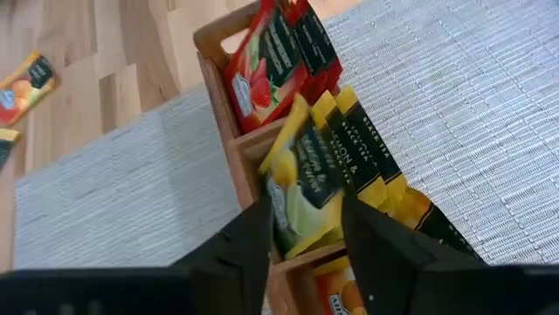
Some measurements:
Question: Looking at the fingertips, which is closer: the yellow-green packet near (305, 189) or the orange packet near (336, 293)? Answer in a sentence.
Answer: The yellow-green packet is the nearer one.

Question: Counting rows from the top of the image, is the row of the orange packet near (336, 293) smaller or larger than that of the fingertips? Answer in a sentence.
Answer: The row number is larger for the orange packet near (336, 293).

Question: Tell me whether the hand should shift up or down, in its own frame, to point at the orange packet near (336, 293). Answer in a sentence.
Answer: It's down.

